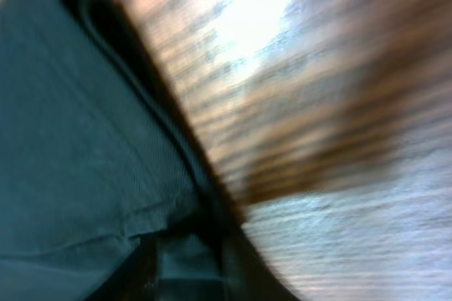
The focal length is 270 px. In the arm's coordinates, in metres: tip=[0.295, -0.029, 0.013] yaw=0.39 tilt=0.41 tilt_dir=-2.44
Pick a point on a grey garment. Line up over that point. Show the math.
Grey garment: pixel (59, 179)
Where the gripper would land: (210, 211)
Offset right in the image ≈ -0.085 m
Offset up in the image ≈ -0.009 m (measured parallel to the ground, though from here the point appears above the landing spot)
Image right, in the arm's axes = (cos(yaw), sin(yaw)) = (cos(0.39), sin(0.39)) = (0.925, 0.380)
Image up, in the arm's axes = (-sin(yaw), cos(yaw)) = (-0.380, 0.925)
Move = offset right · image right + offset up · image up = -0.085 · (0.925, 0.380) + (-0.009) · (-0.380, 0.925) = (-0.075, -0.041) m
Goal = tip + move = (0.295, -0.029) + (-0.075, -0.041) = (0.220, -0.070) m
Length of the move = √((-0.075)² + (-0.041)²) = 0.085 m
Lined up before moving (within 0.02 m)? 0.085 ≥ 0.02, so no
